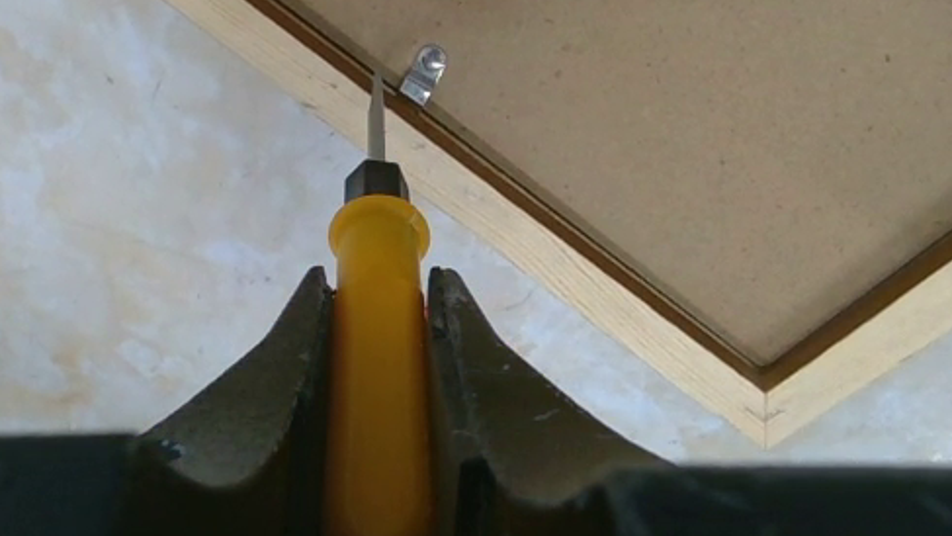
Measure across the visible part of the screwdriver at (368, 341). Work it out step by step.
True size: about 1.3 cm
Opposite edges: (335, 341), (425, 341)
Size in the image = 425 - 335 = 90 px
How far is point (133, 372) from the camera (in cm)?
31.5
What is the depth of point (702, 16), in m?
0.196
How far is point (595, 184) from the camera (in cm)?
22.2
